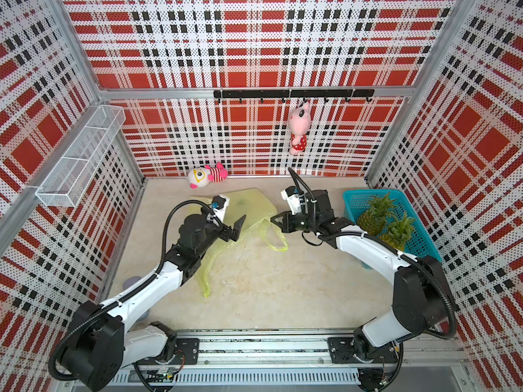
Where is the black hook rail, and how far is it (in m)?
(261, 94), 0.901 m
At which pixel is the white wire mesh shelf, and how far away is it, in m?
(64, 184), 0.702 m
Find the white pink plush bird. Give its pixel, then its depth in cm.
(198, 177), 114.1 cm
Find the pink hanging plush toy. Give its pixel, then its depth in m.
(298, 119), 0.918 m
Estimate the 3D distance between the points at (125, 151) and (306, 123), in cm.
80.5
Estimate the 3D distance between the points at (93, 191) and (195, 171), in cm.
42.9
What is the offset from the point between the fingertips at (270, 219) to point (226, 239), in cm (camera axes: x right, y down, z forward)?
-14.9, 4.9, -12.3
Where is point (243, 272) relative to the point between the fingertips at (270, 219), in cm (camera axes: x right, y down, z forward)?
-9.9, 20.6, 5.8
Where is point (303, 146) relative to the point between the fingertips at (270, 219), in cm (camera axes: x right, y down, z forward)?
15.2, -29.3, 15.7
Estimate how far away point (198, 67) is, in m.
0.859
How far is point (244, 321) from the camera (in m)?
0.816
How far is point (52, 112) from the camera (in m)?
0.720
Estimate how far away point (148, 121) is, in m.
1.030
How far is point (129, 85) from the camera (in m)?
0.905
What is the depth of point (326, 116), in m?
1.021
